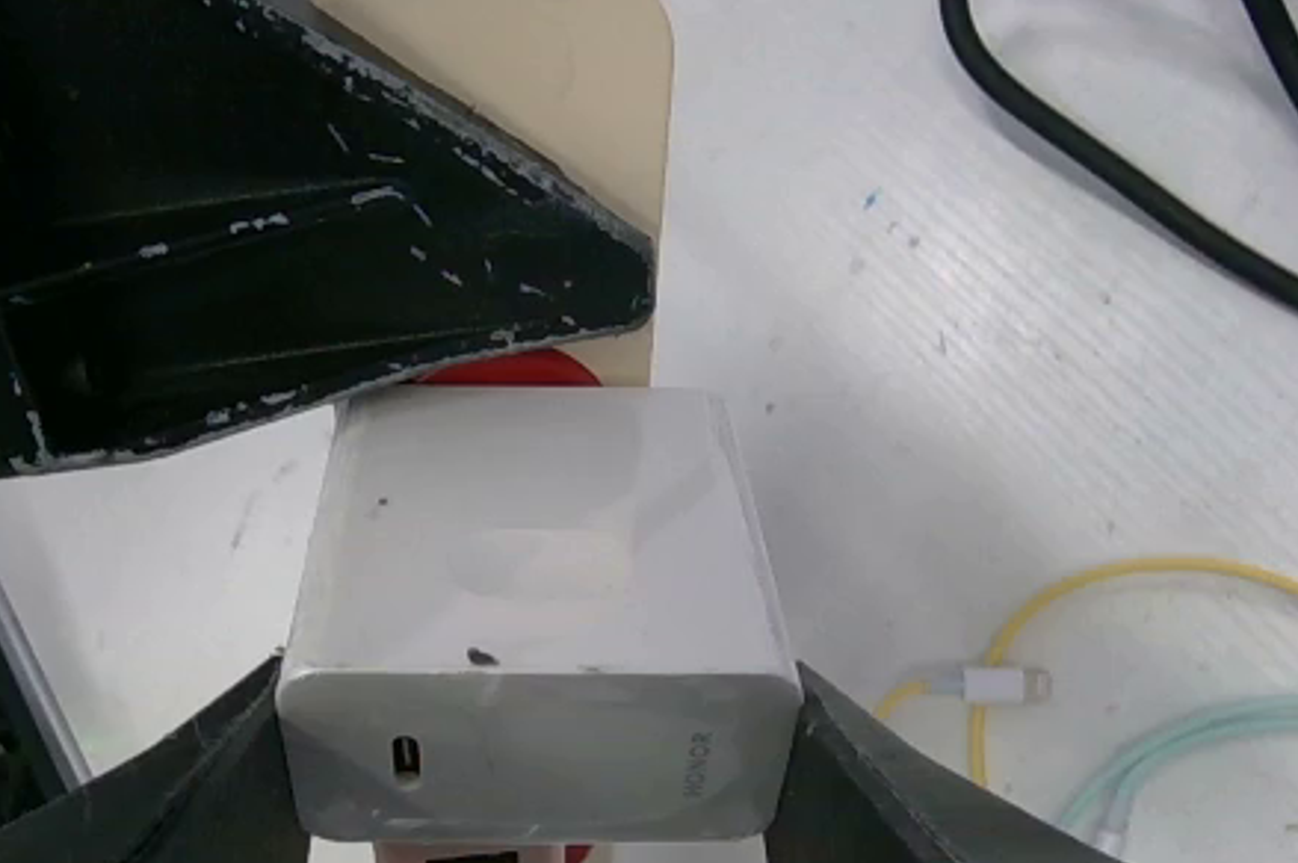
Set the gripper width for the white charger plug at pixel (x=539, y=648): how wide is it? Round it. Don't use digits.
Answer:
Five centimetres.
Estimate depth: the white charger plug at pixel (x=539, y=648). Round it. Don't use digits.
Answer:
Twelve centimetres.
